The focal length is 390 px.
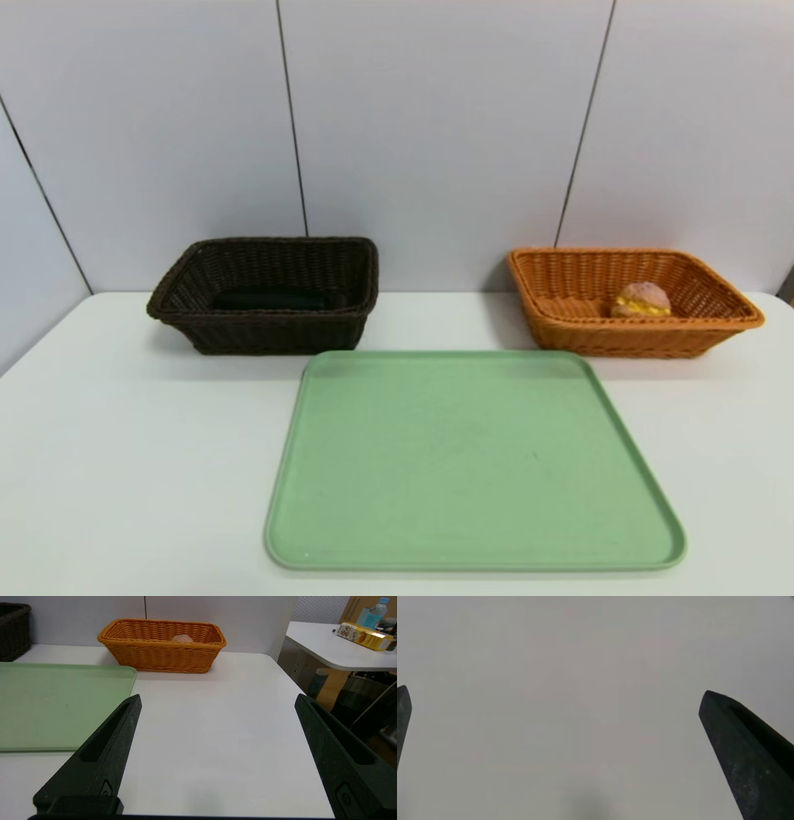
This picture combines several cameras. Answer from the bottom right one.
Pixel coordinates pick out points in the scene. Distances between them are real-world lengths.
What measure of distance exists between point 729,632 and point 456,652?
0.196m

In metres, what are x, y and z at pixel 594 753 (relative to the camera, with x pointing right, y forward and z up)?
(-0.002, 0.219, -0.025)

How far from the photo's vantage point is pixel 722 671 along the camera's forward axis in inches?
10.04

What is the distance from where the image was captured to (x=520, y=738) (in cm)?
23.0

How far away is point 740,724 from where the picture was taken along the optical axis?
4.28 inches

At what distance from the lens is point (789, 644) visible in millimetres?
267

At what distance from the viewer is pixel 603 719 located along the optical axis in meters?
0.236

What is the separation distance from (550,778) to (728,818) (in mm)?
87

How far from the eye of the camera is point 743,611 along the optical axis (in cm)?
29.3

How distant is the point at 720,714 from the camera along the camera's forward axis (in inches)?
4.58

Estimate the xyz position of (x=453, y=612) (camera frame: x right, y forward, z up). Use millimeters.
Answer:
(-125, 329, 85)

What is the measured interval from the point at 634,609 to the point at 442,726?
0.551 ft

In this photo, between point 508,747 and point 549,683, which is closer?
point 508,747

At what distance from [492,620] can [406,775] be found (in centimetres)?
15.2

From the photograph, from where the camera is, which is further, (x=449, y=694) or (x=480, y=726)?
(x=449, y=694)

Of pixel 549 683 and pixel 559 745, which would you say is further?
pixel 549 683

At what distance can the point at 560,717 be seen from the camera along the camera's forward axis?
0.240 meters

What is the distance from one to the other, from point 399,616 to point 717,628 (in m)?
0.268

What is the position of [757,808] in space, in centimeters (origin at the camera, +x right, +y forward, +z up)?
(3.8, 10.0, -2.4)

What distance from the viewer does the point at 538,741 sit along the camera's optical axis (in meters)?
0.228

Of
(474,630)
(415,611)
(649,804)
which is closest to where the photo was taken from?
(649,804)

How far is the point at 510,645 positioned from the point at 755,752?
8.84 inches

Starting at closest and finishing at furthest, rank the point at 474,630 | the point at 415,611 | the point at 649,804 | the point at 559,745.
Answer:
the point at 649,804
the point at 559,745
the point at 474,630
the point at 415,611
